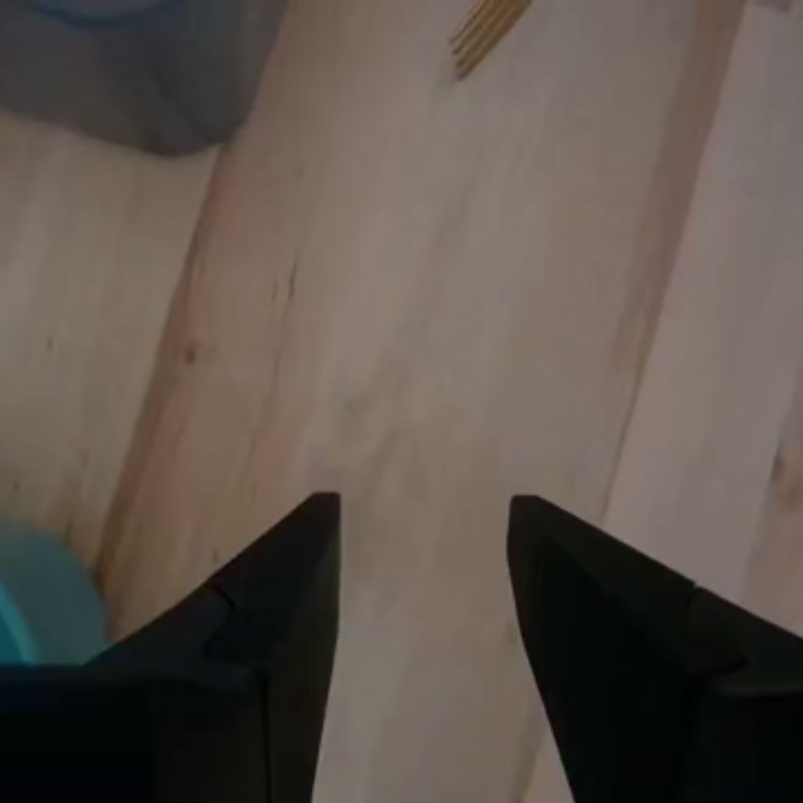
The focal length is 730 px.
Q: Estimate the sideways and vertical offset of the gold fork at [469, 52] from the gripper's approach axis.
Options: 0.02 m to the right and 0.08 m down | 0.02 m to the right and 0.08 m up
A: 0.02 m to the right and 0.08 m up
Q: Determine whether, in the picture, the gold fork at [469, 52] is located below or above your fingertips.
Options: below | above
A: above
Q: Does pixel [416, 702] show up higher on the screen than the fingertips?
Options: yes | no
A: no
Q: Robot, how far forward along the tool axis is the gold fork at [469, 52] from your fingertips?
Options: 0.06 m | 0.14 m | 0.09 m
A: 0.14 m
